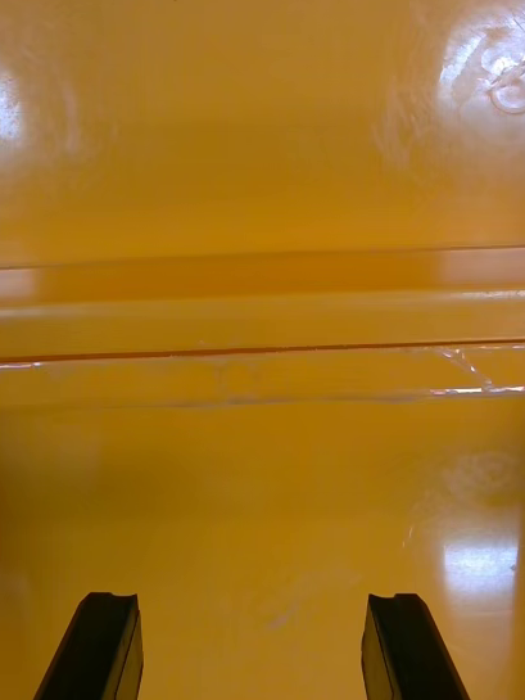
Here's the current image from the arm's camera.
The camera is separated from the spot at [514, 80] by 18.2 cm.
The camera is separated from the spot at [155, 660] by 25.3 cm.
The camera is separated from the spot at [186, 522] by 23.1 cm.
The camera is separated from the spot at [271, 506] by 22.9 cm.
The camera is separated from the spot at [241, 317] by 13.9 cm.
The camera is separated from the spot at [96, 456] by 22.3 cm.
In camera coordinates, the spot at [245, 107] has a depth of 18.5 cm.
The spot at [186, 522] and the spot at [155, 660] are 8.5 cm apart.
